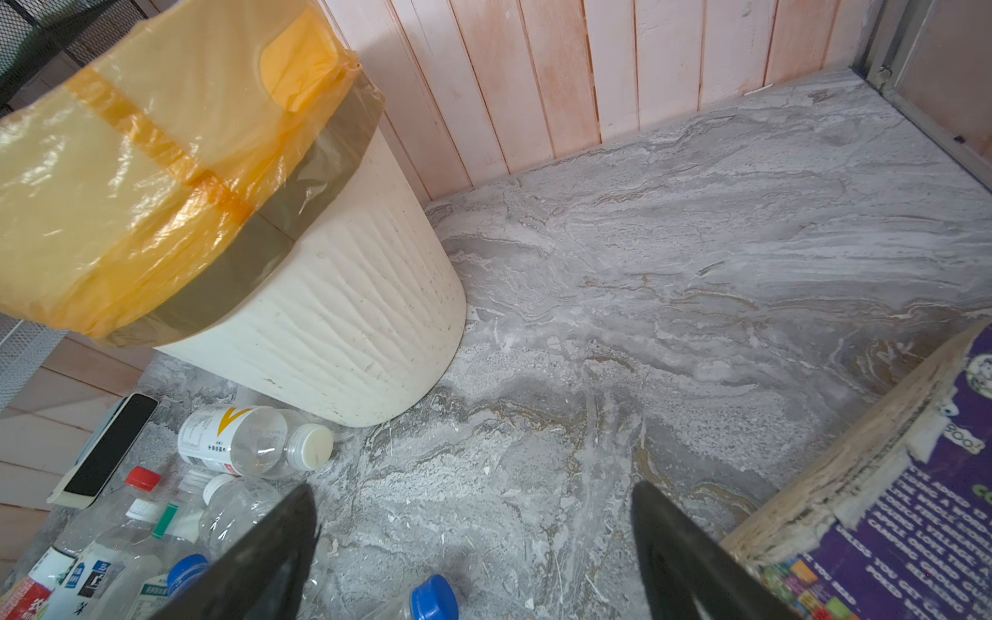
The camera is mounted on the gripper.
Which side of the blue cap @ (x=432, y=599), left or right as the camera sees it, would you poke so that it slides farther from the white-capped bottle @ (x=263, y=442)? left
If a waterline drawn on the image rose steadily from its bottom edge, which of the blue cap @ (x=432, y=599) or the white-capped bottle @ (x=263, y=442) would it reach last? the white-capped bottle
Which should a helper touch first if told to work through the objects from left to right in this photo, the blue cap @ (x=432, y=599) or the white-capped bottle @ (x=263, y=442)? the white-capped bottle
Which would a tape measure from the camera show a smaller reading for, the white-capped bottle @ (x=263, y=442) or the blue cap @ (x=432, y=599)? the blue cap
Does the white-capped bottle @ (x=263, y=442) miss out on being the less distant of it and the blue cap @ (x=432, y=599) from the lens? yes
